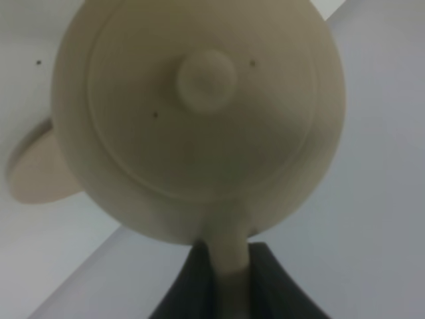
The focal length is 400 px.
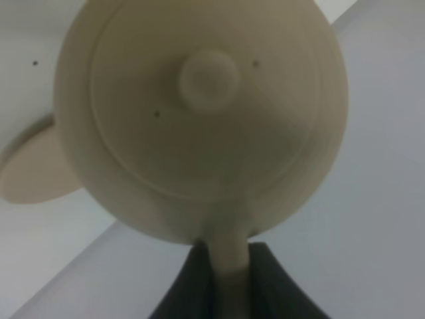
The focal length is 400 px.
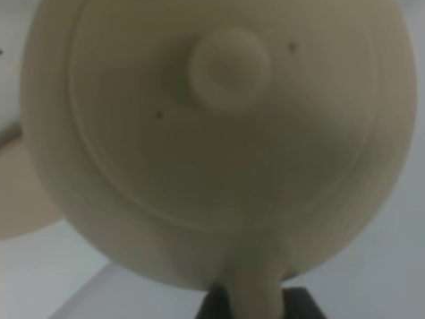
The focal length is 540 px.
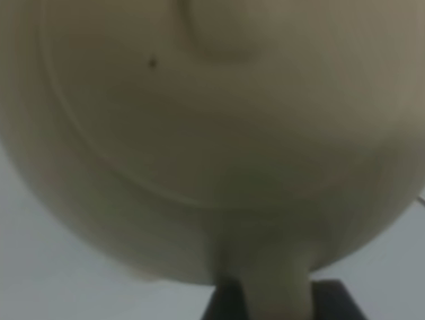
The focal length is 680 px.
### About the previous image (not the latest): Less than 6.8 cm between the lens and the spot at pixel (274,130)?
nope

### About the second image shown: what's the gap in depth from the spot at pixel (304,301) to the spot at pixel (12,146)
From the viewpoint, the spot at pixel (12,146) is farther than the spot at pixel (304,301) by approximately 16.5 cm.

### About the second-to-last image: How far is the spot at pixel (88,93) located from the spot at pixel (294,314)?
Taking depth into account, the spot at pixel (88,93) and the spot at pixel (294,314) are 6.7 cm apart.

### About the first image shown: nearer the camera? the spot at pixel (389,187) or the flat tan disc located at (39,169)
Of the spot at pixel (389,187) and the flat tan disc located at (39,169), nearest the camera position is the flat tan disc located at (39,169).

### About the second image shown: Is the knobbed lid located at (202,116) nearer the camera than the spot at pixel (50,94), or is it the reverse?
For the knobbed lid located at (202,116) versus the spot at pixel (50,94), closer to the camera is the knobbed lid located at (202,116).

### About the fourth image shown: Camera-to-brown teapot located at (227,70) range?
The camera sees the brown teapot located at (227,70) at a depth of 12.3 cm.

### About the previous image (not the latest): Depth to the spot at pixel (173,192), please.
In camera coordinates, the spot at pixel (173,192) has a depth of 12.8 cm.

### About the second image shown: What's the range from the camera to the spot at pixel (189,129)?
By my estimate, the spot at pixel (189,129) is 12.6 cm from the camera.

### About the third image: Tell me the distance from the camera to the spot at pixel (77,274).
Measured from the camera, the spot at pixel (77,274) is 48.0 cm away.

